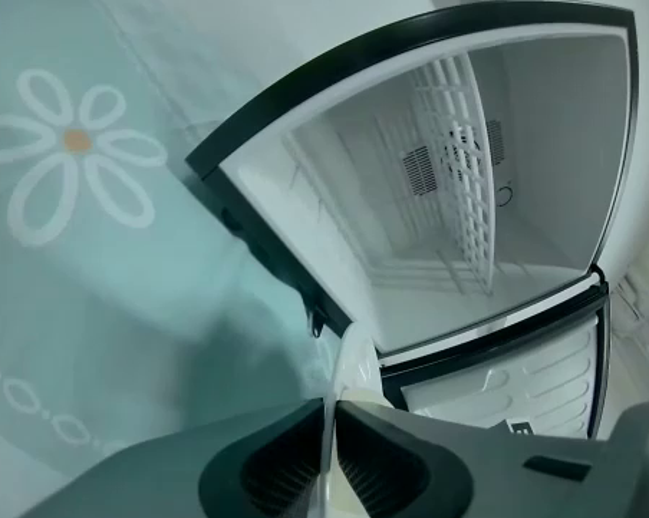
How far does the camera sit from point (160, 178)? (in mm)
About 155mm from the camera.
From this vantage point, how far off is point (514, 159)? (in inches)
I'd estimate 13in.
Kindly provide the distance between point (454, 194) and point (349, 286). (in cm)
23cm or so.
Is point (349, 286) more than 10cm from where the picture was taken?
Yes
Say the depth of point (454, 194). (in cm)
Maybe 33cm.
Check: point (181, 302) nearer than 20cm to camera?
Yes
